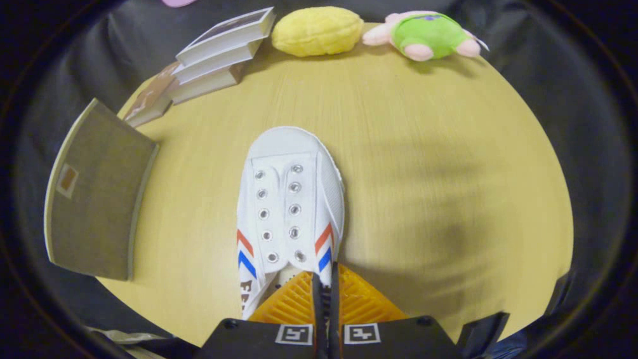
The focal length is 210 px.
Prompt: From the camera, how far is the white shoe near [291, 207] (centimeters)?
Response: about 15.5 centimeters

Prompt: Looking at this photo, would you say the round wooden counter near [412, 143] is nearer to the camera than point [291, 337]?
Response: no

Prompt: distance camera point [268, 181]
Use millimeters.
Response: about 170 millimeters

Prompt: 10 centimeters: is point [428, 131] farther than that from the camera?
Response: yes

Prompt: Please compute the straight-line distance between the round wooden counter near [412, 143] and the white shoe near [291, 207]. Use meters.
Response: about 0.162 meters

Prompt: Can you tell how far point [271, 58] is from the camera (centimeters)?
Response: about 35.2 centimeters

